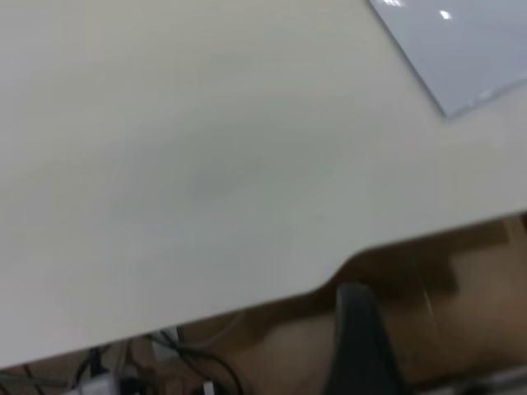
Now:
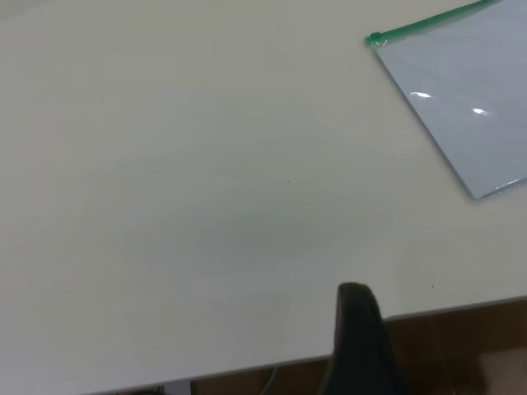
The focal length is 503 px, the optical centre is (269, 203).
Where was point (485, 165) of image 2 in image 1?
[457, 79]
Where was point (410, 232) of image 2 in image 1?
[380, 157]
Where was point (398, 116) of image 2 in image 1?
[364, 28]
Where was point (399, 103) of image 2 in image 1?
[366, 13]
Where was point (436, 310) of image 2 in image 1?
[408, 235]
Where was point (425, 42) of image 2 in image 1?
out of view
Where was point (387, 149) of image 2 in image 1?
[354, 67]
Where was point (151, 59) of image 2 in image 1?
out of view
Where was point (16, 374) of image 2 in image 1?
out of view
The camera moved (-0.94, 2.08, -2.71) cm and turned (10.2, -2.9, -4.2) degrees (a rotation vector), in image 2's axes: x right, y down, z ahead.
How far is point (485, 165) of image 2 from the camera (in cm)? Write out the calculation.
Match in image 1: (457, 79)
Lens distortion: small
With the camera's turn undone = (457, 79) rotated by (-10.2, 2.9, 4.2) degrees = (487, 184)
Disparity in y = 184 − 165 = 19 px
Pixels from centre = 184 − 203 = -19 px
Depth = (focal length × move down − pixels from centre × move ahead) ÷ disparity = (503 × 2.08 − (-19) × (-2.71)) ÷ 19 = (1046.24 − 51.49) ÷ 19 = 994.75 ÷ 19 = 52.4 cm
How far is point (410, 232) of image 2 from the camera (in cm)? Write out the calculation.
Match in image 1: (380, 157)
Lens distortion: small
With the camera's turn undone = (380, 157) rotated by (-10.2, 2.9, 4.2) degrees = (407, 256)
Disparity in y = 256 − 232 = 24 px
Pixels from centre = 256 − 203 = 53 px
Depth = (focal length × move down − pixels from centre × move ahead) ÷ disparity = (503 × 2.08 − 53 × (-2.71)) ÷ 24 = (1046.24 − (-143.63)) ÷ 24 = 1189.87 ÷ 24 = 49.6 cm
